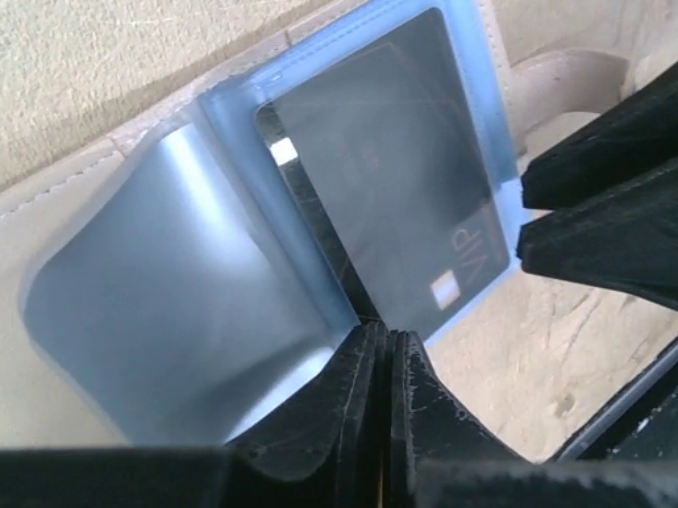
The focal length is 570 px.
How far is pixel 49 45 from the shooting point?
0.109m

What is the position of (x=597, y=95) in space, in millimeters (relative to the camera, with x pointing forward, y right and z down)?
(189, 91, -56)

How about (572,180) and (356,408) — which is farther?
(572,180)

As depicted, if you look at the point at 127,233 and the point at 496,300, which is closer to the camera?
the point at 127,233

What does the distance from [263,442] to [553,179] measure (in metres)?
0.112

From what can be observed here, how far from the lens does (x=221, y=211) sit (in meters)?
0.131

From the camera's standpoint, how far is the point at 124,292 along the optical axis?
0.417 feet

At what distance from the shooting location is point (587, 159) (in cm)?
14.4

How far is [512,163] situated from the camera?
171 millimetres

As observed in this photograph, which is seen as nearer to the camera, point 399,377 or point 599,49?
point 399,377

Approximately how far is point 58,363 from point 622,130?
5.52 inches

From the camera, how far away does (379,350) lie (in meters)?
0.126

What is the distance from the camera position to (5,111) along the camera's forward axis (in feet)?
0.358

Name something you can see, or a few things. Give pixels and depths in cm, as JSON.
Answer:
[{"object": "dark credit card", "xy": [396, 150], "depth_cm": 14.7}]

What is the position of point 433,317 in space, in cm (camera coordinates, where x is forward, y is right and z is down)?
(17.2, 2.9, 2.0)

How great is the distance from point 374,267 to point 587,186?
0.210 ft

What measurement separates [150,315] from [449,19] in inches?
4.05

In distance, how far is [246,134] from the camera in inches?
4.96
